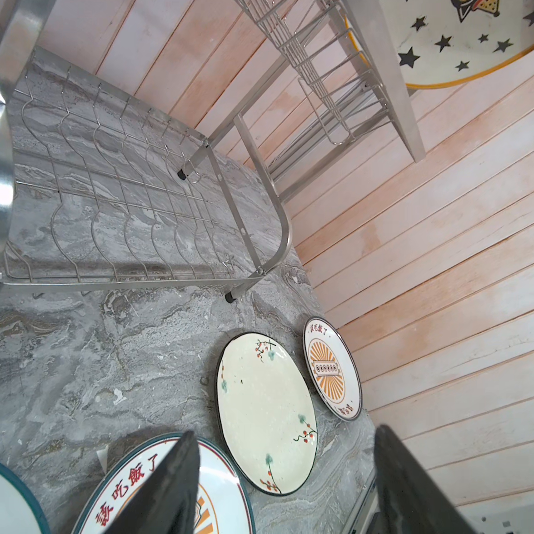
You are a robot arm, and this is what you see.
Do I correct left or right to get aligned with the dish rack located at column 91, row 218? Hmm, left.
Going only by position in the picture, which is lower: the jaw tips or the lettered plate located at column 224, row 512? The lettered plate located at column 224, row 512 is lower in the picture.
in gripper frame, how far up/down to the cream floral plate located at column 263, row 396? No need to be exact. Shift 263 millimeters down.
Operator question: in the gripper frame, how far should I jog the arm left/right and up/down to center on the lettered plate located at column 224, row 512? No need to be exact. Move the gripper 64 millimeters left and 255 millimeters down.
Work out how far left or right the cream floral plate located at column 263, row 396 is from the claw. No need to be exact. Maybe 34 millimeters left.
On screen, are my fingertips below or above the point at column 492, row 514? In the picture, the fingertips are above the point at column 492, row 514.
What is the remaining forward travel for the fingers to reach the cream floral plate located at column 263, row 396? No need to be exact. That'd be 250 millimeters.
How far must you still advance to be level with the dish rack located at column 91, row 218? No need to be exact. Looks like 274 millimeters.
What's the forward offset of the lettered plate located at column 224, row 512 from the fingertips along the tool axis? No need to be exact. Around 107 millimeters forward.
